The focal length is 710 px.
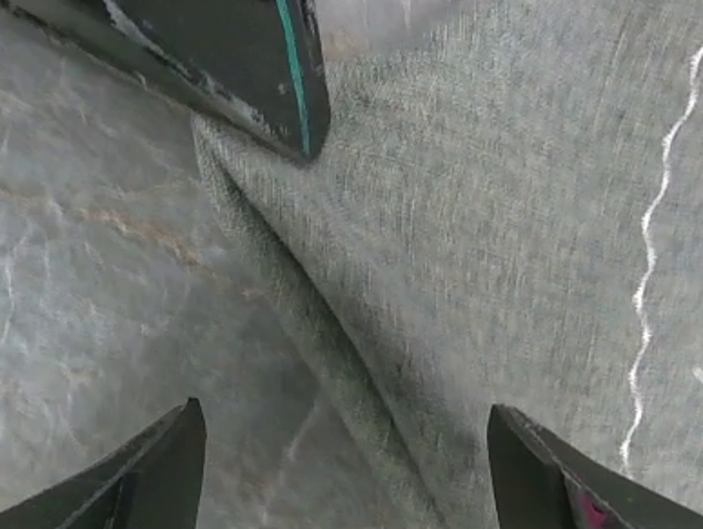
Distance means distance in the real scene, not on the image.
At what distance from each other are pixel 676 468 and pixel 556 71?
0.123m

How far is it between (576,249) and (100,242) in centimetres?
12.7

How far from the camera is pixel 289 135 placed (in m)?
0.151

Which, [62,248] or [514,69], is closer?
[62,248]

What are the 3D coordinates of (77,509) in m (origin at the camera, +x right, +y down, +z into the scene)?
(-0.036, 0.032, 0.089)

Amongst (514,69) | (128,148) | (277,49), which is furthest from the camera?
(514,69)

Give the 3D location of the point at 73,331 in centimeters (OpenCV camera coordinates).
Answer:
(-6.2, 1.5, 15.7)

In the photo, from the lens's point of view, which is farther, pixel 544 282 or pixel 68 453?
pixel 544 282

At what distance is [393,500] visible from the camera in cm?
18.2

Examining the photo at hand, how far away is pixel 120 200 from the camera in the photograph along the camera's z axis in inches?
6.42

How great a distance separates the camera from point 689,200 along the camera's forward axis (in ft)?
0.711

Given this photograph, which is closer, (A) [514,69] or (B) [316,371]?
(B) [316,371]

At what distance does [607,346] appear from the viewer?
204 millimetres

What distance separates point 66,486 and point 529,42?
0.162m

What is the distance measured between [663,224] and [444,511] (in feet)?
0.354

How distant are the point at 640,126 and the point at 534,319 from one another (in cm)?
6.7

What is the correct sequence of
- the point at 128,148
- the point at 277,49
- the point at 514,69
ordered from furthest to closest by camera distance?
the point at 514,69 > the point at 128,148 > the point at 277,49

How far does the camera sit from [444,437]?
18.1 centimetres

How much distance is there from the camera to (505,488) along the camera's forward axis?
133 mm

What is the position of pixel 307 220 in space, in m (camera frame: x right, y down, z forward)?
(-0.010, -0.010, 0.171)

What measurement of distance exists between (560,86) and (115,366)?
0.458 feet

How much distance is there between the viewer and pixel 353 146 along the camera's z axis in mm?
178

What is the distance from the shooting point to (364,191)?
179mm
